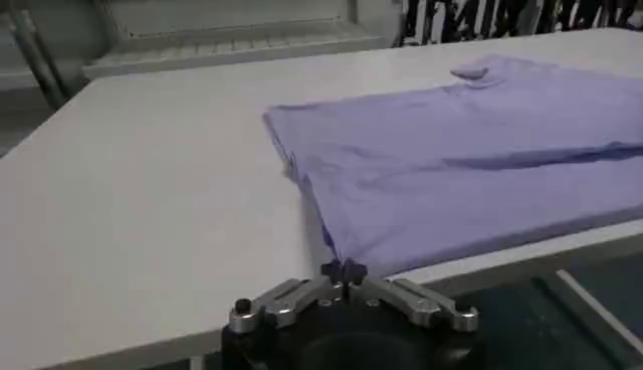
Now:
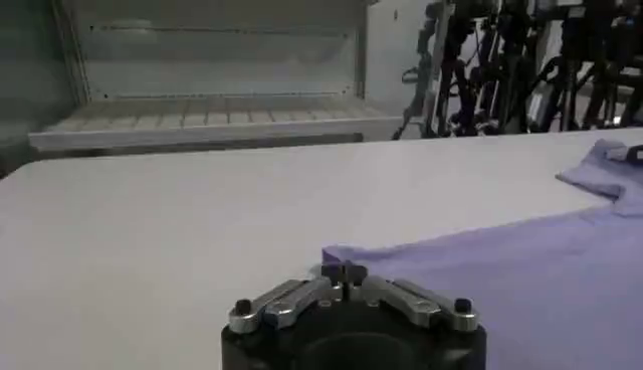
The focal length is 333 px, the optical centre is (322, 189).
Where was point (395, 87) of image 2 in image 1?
[384, 10]
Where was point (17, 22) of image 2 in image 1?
out of view
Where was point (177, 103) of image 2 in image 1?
[191, 36]
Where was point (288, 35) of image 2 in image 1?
out of view
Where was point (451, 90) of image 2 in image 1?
[434, 7]
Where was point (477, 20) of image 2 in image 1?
out of view
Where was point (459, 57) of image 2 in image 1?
out of view
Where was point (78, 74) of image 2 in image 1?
[107, 16]
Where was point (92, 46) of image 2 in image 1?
out of view
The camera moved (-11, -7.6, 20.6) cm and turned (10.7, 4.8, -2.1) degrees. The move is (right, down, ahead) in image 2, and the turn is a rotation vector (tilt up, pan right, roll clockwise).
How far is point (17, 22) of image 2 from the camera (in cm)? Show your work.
Match in image 1: out of view, so can't triangulate
Estimated depth ≈ 75.1 cm
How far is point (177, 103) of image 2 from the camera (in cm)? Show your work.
Match in image 1: (191, 36)
Lens distortion: small
With the camera's turn undone = (191, 36) rotated by (-10.7, -4.8, 2.1) degrees = (172, 97)
Disparity in y = 97 - 103 = -6 px, too small to triangulate
Estimated depth ≈ 104.2 cm
